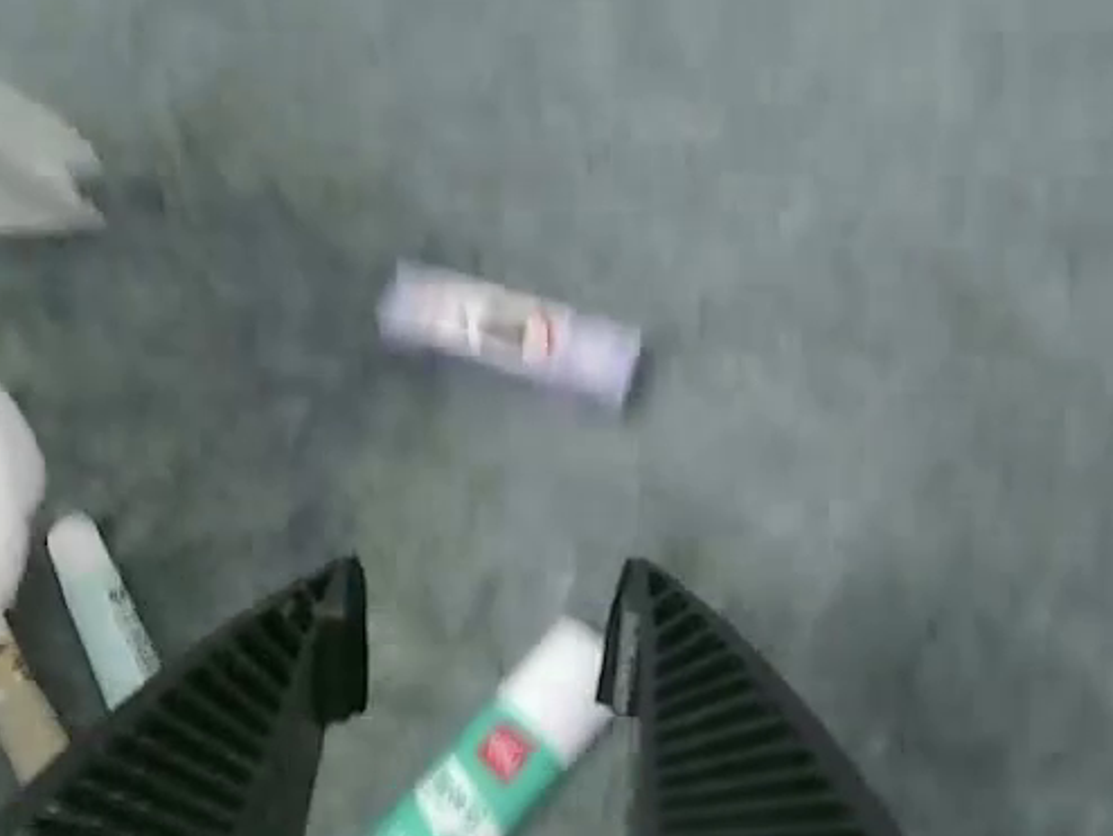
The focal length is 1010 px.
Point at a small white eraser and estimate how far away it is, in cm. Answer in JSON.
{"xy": [508, 332], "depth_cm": 24.6}
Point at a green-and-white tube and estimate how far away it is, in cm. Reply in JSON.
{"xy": [467, 803], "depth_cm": 20.5}
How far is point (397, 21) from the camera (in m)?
0.336
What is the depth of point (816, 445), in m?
0.241
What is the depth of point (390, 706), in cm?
21.9
